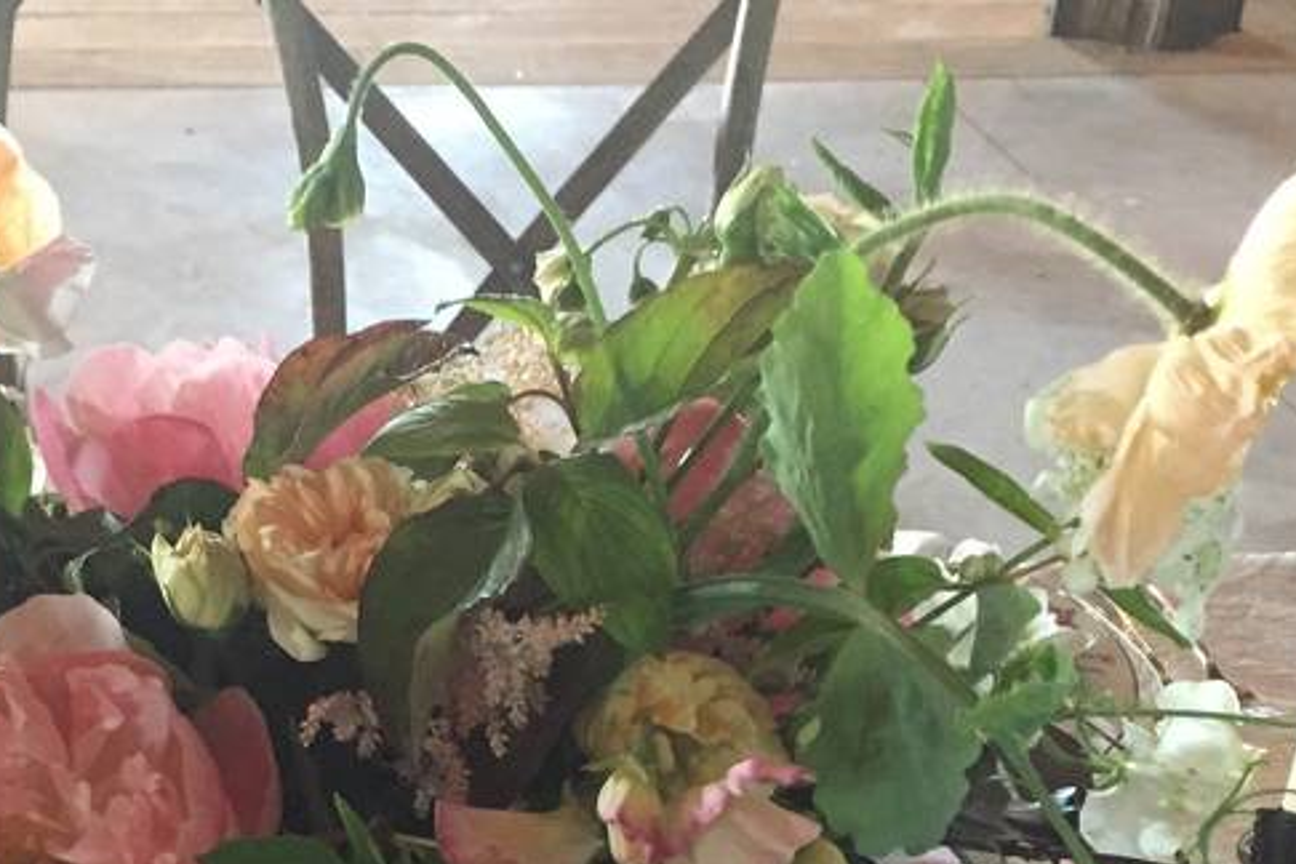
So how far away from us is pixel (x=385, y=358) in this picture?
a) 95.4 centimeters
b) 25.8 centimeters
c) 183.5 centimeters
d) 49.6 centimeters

a

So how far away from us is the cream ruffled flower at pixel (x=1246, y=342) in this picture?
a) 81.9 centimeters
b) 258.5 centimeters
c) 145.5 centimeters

a

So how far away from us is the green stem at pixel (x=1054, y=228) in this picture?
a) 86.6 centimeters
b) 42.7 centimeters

a

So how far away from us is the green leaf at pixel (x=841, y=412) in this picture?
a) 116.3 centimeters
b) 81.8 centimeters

b

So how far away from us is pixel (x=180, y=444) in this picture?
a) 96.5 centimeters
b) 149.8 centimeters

a

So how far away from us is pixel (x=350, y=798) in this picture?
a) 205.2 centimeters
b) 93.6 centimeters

b

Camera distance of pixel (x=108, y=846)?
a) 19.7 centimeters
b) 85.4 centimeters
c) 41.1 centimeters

b

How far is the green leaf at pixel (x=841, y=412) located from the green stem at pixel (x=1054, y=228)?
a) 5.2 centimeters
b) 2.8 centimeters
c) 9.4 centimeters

c

